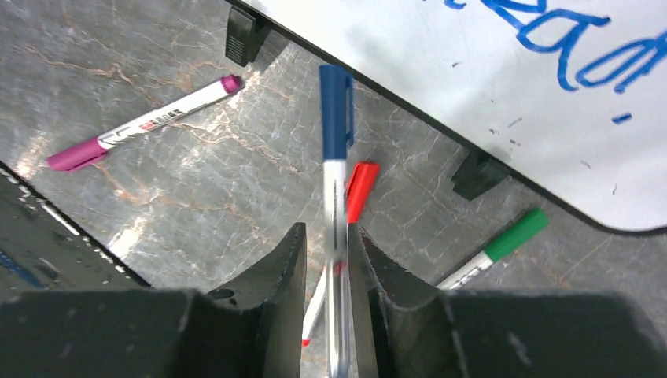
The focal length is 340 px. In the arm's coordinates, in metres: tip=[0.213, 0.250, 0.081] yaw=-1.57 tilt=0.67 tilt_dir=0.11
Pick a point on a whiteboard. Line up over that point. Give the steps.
Whiteboard: at (536, 74)
Spot straight below the gripper: (329, 229)
Error right in the image ≈ 0.084 m
Error up in the image ≈ 0.065 m
Image right, in the arm's axes = (cos(yaw), sin(yaw)) = (cos(-1.57), sin(-1.57)) = (0.001, -1.000)
Image up, in the arm's axes = (-sin(yaw), cos(yaw)) = (1.000, 0.001)
Move = error right · image right + error up · image up = 0.084 · (0.001, -1.000) + 0.065 · (1.000, 0.001) = (0.065, -0.084) m
Goal = tip + move = (0.213, 0.250) + (0.065, -0.084) = (0.278, 0.166) m
Distance to move = √(0.065² + (-0.084)²) = 0.106 m
Already lined up (within 0.02 m)? 0.106 ≥ 0.02, so no
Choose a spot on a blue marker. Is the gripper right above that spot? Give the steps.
Blue marker: at (334, 76)
Spot straight below the gripper: (329, 229)
Error right in the image ≈ 0.002 m
Error up in the image ≈ 0.065 m
Image right, in the arm's axes = (cos(yaw), sin(yaw)) = (cos(-1.57), sin(-1.57)) = (0.001, -1.000)
Image up, in the arm's axes = (-sin(yaw), cos(yaw)) = (1.000, 0.001)
Move = error right · image right + error up · image up = 0.002 · (0.001, -1.000) + 0.065 · (1.000, 0.001) = (0.065, -0.002) m
Goal = tip + move = (0.213, 0.250) + (0.065, -0.002) = (0.278, 0.248) m
Distance to move = √(0.065² + (-0.002)²) = 0.065 m
Lined up (within 0.02 m)? 0.065 ≥ 0.02, so no
